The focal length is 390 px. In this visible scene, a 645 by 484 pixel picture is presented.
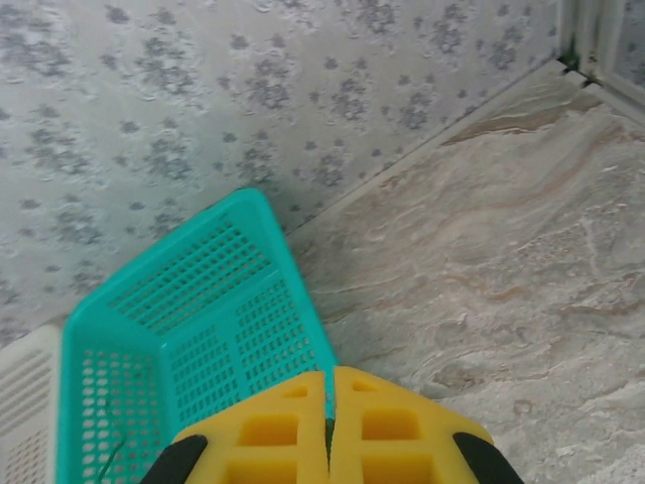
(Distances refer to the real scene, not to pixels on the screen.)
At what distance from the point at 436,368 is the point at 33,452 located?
0.508 meters

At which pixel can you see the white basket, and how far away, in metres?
(25, 404), 0.487 metres

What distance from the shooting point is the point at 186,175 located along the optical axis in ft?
1.258

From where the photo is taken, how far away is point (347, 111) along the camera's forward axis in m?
0.400

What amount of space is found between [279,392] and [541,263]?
1.070 feet

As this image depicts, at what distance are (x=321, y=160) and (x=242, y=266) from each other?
0.147m

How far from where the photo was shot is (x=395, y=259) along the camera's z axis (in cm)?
40.1

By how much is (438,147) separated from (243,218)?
23.0 centimetres

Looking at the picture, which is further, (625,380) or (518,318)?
(518,318)

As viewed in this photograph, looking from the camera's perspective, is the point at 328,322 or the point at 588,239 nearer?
the point at 588,239

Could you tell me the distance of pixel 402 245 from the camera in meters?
0.405

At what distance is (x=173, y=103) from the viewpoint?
0.329m

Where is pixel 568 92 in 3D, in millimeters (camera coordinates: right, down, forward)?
(252, -155, 401)

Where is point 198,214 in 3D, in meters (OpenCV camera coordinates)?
(-0.128, -0.029, 0.401)

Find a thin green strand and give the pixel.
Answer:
(113, 453)

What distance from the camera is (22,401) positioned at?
0.482 metres

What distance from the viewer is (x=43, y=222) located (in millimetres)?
361

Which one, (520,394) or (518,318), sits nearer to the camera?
(520,394)

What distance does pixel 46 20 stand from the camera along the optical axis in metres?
0.258
